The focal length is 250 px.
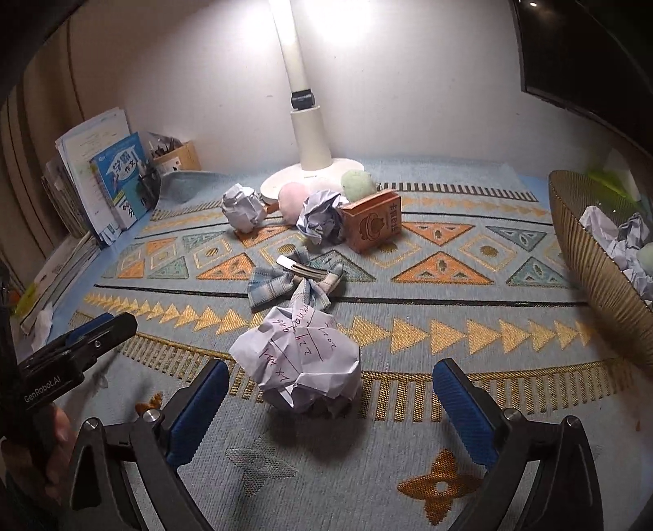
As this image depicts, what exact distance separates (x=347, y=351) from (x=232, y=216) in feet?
0.72

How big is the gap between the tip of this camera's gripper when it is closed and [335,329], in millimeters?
19

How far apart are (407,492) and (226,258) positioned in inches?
10.32

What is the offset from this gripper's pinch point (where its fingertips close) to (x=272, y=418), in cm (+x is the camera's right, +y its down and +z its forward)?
(-3.5, 4.0, 0.3)

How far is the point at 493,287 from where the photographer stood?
0.17 m

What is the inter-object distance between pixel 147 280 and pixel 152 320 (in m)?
0.09

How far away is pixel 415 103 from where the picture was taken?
30.1 centimetres

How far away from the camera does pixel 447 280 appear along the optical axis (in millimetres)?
183

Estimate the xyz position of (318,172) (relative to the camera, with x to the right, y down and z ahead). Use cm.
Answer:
(-1.6, -17.3, 34.4)

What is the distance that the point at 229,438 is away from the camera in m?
0.12

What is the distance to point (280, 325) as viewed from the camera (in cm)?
11.4

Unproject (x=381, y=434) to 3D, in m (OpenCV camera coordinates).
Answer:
(0.028, 0.077, 0.116)

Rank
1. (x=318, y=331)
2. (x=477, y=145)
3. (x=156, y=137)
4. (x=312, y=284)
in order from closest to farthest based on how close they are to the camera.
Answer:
(x=318, y=331)
(x=312, y=284)
(x=477, y=145)
(x=156, y=137)

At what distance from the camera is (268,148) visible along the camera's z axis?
41.0 cm

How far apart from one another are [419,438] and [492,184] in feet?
1.16

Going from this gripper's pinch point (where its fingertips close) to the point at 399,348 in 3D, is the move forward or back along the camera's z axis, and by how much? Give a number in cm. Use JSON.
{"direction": "forward", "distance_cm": 2.3}

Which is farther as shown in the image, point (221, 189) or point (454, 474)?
point (221, 189)

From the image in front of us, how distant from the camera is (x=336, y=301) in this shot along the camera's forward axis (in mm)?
188

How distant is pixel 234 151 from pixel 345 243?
36.0 centimetres

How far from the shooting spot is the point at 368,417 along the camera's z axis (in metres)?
0.12

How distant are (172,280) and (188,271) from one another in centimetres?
2.4

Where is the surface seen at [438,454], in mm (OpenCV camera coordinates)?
(57, 86, 101)

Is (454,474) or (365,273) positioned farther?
(365,273)

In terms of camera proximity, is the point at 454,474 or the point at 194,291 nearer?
the point at 454,474

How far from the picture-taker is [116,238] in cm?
42.8

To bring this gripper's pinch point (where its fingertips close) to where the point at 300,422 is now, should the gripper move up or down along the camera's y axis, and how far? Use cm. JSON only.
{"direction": "down", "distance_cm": 3.9}

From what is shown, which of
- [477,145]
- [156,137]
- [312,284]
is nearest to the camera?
[312,284]
